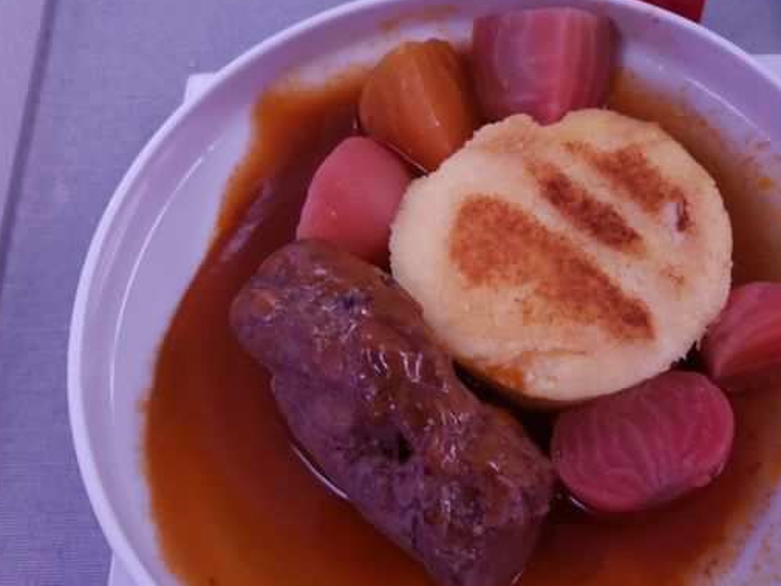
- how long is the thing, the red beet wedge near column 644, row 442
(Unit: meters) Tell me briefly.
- Roughly 0.047 m at its longest.
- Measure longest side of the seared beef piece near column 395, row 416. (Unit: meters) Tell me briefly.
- Roughly 0.097 m.
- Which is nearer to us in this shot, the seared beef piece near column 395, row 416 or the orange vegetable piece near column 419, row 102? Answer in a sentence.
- The seared beef piece is closest.
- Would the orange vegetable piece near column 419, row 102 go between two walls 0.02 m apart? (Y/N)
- N
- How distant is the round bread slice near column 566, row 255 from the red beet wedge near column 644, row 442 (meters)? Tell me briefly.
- Around 0.054 m, point to point.
